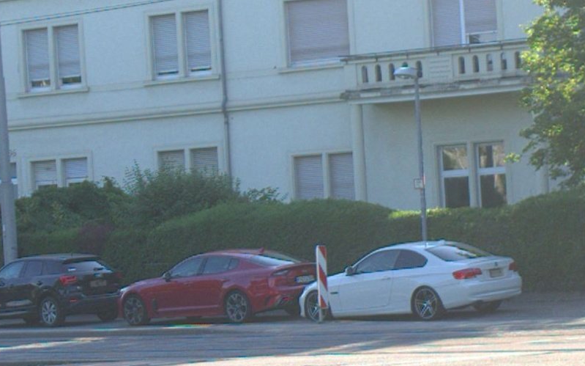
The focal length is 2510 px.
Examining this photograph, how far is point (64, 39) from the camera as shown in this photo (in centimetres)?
7500

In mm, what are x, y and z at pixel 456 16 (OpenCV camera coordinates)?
(4474, -4505, 69069)

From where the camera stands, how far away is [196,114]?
72.7 m

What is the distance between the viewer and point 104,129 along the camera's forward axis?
7414 centimetres

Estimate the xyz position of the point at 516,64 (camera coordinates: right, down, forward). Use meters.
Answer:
(5.88, -3.09, 66.25)

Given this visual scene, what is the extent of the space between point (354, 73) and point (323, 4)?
224 cm

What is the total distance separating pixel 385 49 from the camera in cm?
6986

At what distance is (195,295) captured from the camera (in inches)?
1970

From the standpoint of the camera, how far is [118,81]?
73.9m

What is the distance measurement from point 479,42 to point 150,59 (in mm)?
10328

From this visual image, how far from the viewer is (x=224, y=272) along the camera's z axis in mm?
49660

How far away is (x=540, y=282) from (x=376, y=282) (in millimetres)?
3048

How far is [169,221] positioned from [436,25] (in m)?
15.5

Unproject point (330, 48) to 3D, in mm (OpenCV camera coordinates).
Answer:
(1065, -3731, 70834)

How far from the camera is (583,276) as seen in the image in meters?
46.9

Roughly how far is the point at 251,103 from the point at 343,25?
11.5 ft

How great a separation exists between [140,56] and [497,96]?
11388 millimetres

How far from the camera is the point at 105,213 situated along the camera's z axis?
58806 mm

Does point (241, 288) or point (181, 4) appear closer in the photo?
point (241, 288)
